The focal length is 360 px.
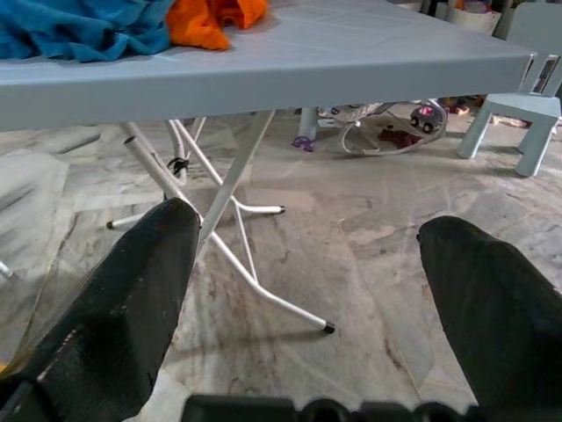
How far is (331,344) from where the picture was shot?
929mm

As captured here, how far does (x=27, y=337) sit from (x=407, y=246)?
3.687 feet

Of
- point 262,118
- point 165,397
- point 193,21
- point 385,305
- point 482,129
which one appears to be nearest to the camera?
point 193,21

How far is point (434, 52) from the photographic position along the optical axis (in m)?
0.384

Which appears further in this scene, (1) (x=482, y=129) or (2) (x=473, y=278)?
(1) (x=482, y=129)

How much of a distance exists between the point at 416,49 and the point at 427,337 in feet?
2.630

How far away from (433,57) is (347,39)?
0.100 m

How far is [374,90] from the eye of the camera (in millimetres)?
364

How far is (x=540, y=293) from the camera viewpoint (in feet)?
0.210

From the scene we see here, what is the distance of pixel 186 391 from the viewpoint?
0.833 m

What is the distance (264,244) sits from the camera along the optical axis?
1175 millimetres

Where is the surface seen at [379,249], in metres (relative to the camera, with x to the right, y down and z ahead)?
(0.328, 0.131, 1.178)

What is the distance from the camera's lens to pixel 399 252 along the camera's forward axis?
1171 millimetres

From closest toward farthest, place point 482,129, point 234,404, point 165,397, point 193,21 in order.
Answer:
point 234,404 < point 193,21 < point 165,397 < point 482,129

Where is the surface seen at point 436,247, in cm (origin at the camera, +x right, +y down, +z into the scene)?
(4.1, 1.0, 9.4)

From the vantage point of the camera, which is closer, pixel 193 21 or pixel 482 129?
pixel 193 21

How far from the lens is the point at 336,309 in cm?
100.5

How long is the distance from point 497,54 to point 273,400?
0.456 meters

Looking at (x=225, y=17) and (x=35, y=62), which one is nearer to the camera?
(x=35, y=62)

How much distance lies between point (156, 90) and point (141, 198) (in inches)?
42.93

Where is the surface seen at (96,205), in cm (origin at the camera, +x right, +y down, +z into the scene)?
(-66.3, -1.6, 127.7)

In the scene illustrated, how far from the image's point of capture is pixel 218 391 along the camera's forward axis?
836mm

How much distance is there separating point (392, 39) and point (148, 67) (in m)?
0.283
